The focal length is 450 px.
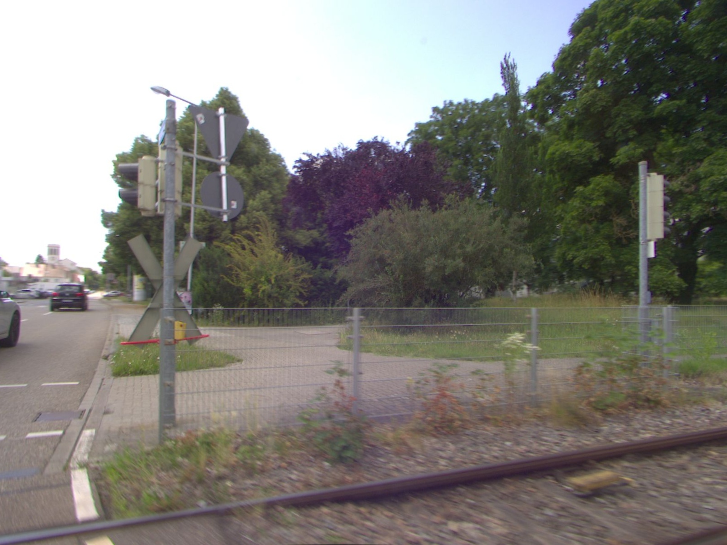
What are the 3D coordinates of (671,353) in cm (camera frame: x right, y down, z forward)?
(409, 104, 617)

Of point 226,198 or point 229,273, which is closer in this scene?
point 226,198

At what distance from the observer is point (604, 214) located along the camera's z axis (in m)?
24.7

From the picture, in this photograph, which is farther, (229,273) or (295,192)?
(295,192)

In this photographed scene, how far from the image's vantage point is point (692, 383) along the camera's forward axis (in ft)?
25.6

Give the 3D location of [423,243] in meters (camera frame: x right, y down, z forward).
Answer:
(1.68, -0.78, 12.70)

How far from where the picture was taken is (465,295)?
13.2 m

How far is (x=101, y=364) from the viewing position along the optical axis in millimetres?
8746

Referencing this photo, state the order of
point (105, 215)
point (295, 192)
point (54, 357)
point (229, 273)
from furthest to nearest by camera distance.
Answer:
1. point (105, 215)
2. point (295, 192)
3. point (229, 273)
4. point (54, 357)

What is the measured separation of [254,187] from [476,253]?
2390 centimetres

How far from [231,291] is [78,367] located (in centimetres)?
895

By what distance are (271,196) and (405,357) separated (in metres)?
25.9

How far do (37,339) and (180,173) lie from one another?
9.58 metres

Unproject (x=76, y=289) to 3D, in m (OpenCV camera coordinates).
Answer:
(-16.93, 0.94, 25.32)

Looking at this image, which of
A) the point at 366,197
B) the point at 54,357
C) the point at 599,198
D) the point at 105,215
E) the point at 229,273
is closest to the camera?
the point at 54,357

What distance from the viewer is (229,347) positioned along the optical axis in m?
10.8

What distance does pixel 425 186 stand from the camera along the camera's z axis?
20340mm

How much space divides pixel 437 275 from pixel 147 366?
7.48 metres

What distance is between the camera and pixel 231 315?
1694cm

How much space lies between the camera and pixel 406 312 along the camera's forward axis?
42.3ft

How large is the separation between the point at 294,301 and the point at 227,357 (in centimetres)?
864

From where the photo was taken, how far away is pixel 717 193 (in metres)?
17.2

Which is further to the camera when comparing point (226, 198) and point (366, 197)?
point (366, 197)
